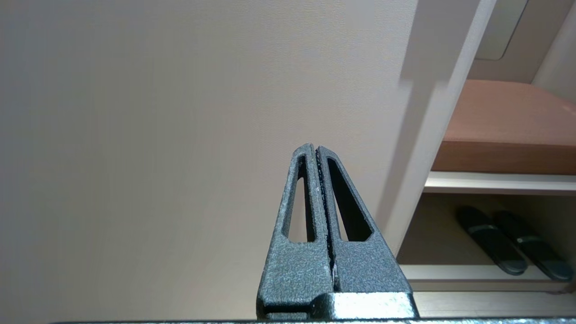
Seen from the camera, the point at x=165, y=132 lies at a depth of 436 mm.
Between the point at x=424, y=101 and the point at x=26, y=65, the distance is 540 mm.
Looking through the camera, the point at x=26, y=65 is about 371 mm away.
